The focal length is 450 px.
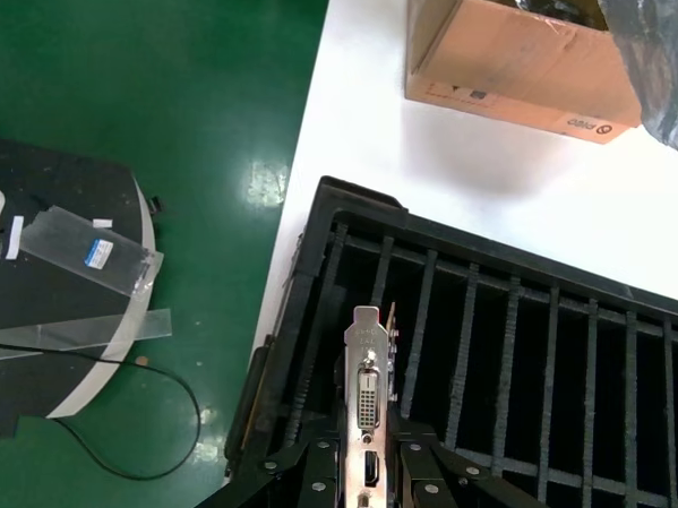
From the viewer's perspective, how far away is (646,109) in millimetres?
275

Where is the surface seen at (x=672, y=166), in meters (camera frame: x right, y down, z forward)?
(0.495, -0.129, 0.647)

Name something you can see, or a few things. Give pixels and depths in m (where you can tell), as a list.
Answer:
- bracket [368,372]
- round black stand [56,304]: 0.830 m

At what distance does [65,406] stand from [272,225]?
63.5cm

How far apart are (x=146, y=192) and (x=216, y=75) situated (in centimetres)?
43.8

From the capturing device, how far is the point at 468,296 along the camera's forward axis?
0.374 m

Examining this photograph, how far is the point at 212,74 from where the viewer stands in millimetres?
1339

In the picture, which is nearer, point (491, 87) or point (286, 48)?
point (491, 87)

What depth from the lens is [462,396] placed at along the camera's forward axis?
0.349m

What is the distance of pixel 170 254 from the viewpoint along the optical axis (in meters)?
1.142

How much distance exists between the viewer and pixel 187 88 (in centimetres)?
130.4

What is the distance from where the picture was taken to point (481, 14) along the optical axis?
0.442 meters

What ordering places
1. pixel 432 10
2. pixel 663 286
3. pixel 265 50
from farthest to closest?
pixel 265 50
pixel 663 286
pixel 432 10

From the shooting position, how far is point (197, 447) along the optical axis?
3.346 ft

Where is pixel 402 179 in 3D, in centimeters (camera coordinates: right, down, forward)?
(7.8, -9.2, 54.6)

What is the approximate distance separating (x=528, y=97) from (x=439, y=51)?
0.142m

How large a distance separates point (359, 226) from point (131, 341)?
717 millimetres

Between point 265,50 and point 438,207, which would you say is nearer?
point 438,207
